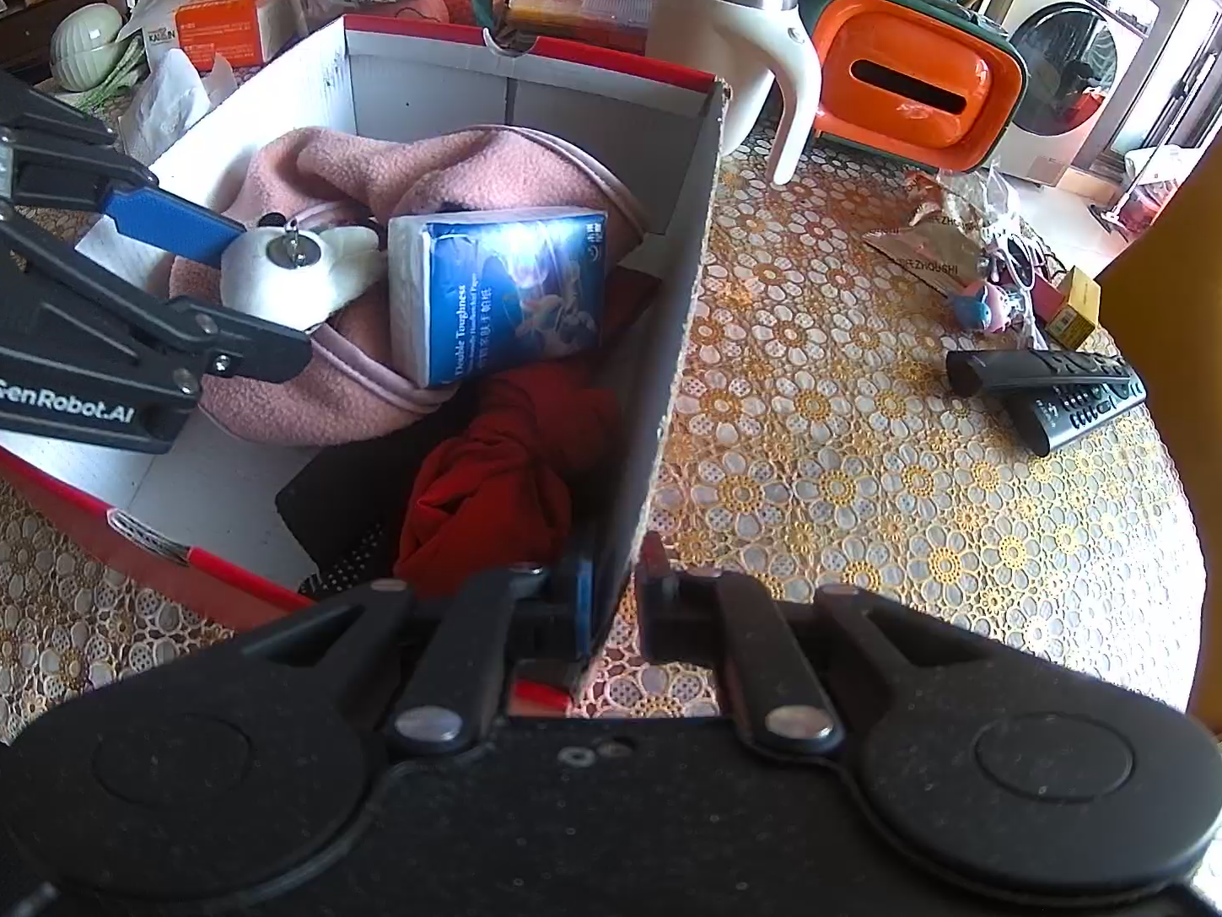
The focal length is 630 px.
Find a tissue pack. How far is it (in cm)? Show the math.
Position in the image: (504, 302)
Edge pixels: (495, 212), (502, 369)
Span in the image = √((502 - 495)² + (369 - 212)²) = 157 px
Actual span ≈ 5.1 cm
Depth = focal length × actual span / span in the image = 630 × 5.1 / 157 = 20.5 cm
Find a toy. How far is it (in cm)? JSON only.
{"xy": [293, 277], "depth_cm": 17.1}
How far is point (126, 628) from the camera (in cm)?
18.4
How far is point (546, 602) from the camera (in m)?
0.100
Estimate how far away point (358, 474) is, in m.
0.186
